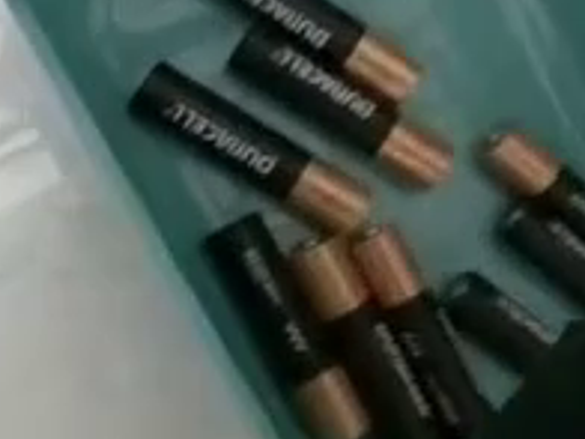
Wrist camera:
camera-to-surface at [91, 377] distance (millimeters) = 176
camera-to-surface at [458, 64] distance (millimeters) = 187
camera-to-surface at [22, 19] distance (millimeters) = 132
camera-to-surface at [523, 132] distance (millimeters) = 185
camera-to-surface at [559, 315] distance (millimeters) = 188
camera-to-surface at [213, 91] distance (millimeters) = 172
